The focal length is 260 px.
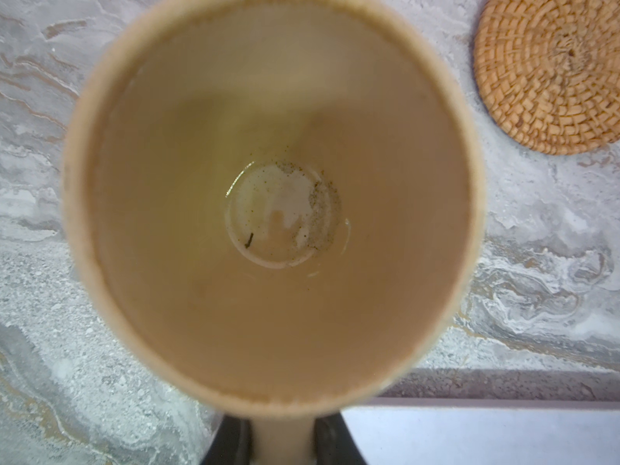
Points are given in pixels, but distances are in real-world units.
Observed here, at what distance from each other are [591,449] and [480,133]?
0.197m

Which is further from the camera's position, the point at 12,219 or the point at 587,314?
the point at 587,314

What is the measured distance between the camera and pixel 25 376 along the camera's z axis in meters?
0.136

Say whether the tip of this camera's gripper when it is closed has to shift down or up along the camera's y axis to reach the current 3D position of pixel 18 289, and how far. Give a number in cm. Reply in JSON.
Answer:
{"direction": "up", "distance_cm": 1.8}

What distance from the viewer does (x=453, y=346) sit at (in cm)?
17.0

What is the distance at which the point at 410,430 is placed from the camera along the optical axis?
0.546 feet

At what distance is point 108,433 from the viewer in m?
0.145

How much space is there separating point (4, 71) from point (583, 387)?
1.250 ft

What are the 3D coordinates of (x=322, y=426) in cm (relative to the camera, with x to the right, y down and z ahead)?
(0.3, 4.5, 6.6)

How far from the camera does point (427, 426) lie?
0.550ft

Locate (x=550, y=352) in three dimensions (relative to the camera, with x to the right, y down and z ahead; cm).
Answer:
(14.7, 6.9, 17.8)

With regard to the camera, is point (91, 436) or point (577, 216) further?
point (577, 216)

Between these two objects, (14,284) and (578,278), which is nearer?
(14,284)

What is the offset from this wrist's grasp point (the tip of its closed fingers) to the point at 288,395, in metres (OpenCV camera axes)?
(0.005, -0.018, -0.042)

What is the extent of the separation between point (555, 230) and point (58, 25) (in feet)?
0.996

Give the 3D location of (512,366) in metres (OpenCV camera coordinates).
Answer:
(0.124, 0.077, 0.176)

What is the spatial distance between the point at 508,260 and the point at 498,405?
82mm

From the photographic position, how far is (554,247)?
0.173 meters

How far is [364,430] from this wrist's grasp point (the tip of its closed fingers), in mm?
101

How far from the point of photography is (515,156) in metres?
0.165

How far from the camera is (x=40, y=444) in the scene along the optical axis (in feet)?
0.460

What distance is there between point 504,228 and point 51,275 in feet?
0.870

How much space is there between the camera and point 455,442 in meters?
0.171

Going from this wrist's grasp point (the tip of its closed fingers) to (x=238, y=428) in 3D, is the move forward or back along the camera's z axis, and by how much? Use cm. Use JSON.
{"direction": "back", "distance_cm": 3.4}

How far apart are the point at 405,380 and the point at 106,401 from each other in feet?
0.588
